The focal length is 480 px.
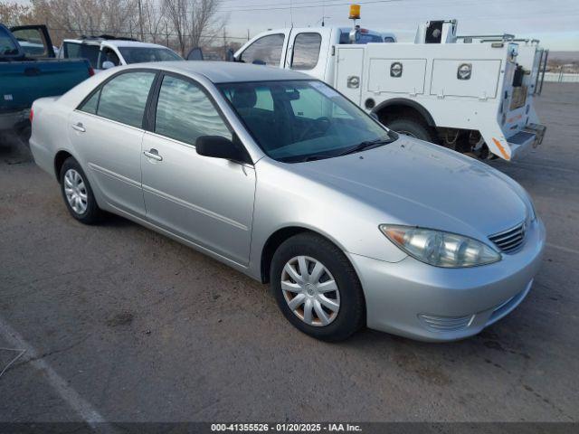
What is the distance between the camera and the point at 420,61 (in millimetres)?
6270

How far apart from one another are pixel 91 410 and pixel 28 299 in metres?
1.37

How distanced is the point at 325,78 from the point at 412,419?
6.04 m

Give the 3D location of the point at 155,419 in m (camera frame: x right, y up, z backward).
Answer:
(-0.67, -1.02, -2.42)

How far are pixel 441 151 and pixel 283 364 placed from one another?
2230mm

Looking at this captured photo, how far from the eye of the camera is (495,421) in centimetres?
245

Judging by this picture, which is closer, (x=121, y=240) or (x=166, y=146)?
(x=166, y=146)

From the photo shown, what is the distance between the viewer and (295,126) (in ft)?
12.0

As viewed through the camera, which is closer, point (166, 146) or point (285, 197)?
point (285, 197)

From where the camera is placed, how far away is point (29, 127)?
7336 mm

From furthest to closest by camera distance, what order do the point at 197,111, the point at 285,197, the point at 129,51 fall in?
the point at 129,51 > the point at 197,111 > the point at 285,197

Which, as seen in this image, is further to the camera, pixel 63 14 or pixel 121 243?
pixel 63 14

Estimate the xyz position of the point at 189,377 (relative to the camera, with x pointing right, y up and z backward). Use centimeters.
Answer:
(-56, -91, -273)

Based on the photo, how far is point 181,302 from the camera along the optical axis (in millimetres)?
3488

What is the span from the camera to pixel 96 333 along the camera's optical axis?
122 inches

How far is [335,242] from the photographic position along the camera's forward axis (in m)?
2.77

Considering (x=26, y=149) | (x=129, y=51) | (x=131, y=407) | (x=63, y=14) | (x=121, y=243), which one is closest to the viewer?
(x=131, y=407)

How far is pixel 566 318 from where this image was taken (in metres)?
3.37

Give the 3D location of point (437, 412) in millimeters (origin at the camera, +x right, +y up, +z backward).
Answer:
(768, -1017, -2508)

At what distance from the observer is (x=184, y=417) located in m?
2.45

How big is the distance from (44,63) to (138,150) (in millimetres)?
4511

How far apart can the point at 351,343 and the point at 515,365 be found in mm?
975

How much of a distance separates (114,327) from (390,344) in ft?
5.89
